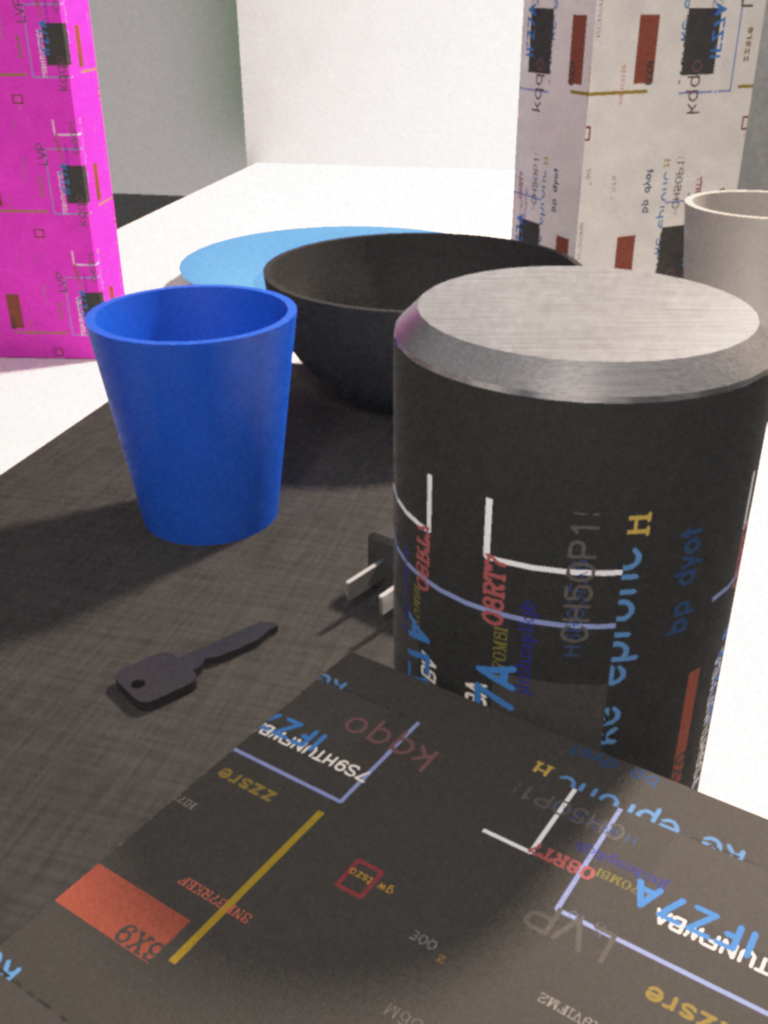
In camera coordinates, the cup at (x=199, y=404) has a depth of 31.5 centimeters.
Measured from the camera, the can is 15.4 centimeters away.
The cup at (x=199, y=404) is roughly 5.7 centimeters across.
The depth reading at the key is 27.6 centimeters.
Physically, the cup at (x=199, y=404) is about 9.5 centimeters in length.
